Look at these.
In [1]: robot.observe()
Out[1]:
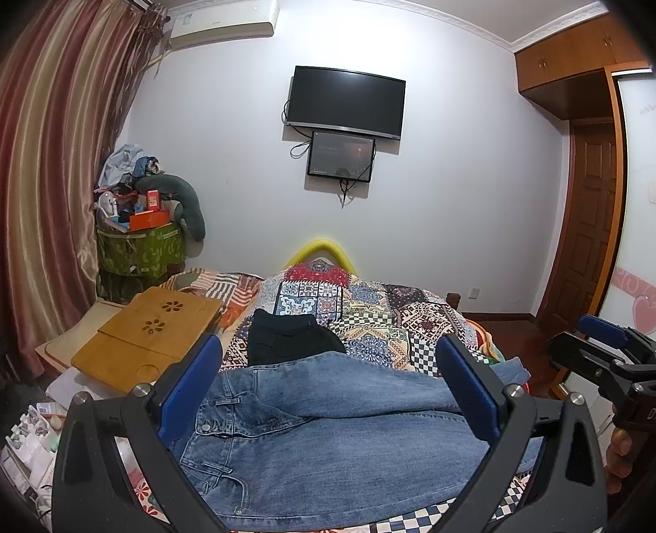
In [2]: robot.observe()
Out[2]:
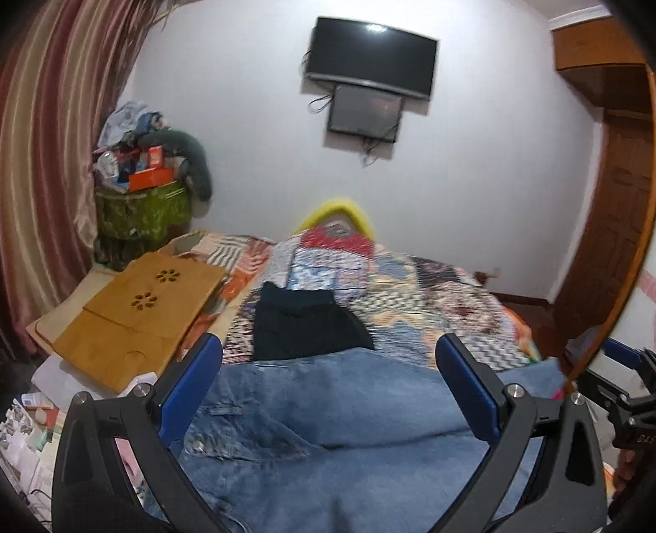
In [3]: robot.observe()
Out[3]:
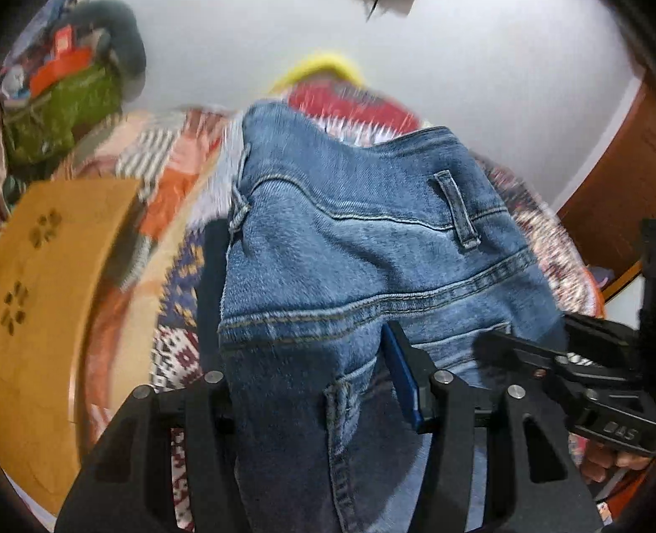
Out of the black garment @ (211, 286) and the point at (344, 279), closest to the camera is the point at (344, 279).
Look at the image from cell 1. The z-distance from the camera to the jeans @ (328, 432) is 0.31m.
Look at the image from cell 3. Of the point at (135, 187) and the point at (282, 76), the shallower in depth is the point at (135, 187).
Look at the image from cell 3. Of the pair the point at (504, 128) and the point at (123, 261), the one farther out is the point at (504, 128).
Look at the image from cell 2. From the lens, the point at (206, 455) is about 0.24m away.
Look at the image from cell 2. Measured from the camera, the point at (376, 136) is 1.27m away.
